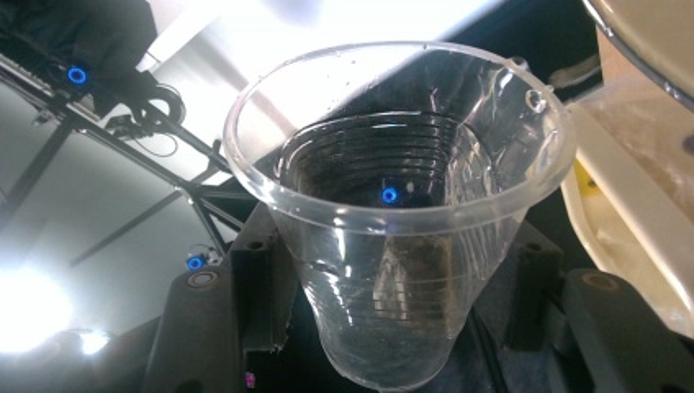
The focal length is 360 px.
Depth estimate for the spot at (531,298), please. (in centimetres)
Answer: 7.7 cm
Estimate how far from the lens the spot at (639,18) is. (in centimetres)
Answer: 12.8 cm
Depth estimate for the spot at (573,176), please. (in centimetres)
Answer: 25.6 cm
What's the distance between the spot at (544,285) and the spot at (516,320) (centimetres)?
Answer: 1.0 cm
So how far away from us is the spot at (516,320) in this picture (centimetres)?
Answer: 7.9 cm
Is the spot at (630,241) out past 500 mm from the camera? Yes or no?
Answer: no
